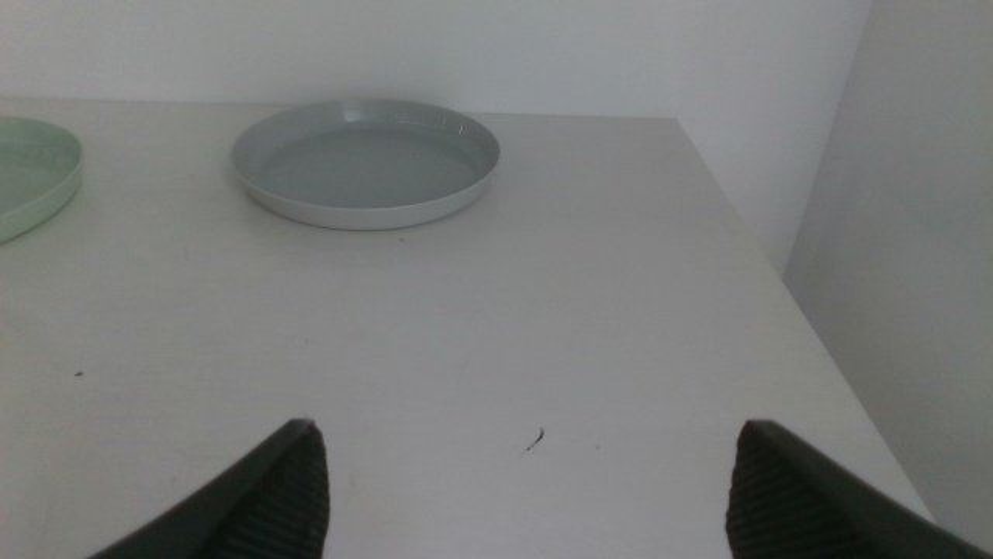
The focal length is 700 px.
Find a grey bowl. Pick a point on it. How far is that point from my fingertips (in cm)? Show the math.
Where the fingertips would meet: at (535, 465), depth ≈ 11.9 cm
Grey bowl: at (368, 160), depth ≈ 53.0 cm
Ahead = object depth − fingertip depth = 53.0 − 11.9 = 41.1 cm
Right of the fingertips ≈ -10.3 cm
Down from the fingertips ≈ -12.0 cm
Straight-line distance = √(ahead² + right² + down²) = √(41.1² + (-10.3)² + (-12.0)²) = 44.0 cm
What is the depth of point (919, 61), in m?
0.52
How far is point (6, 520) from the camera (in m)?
0.27
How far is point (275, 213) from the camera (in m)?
0.46
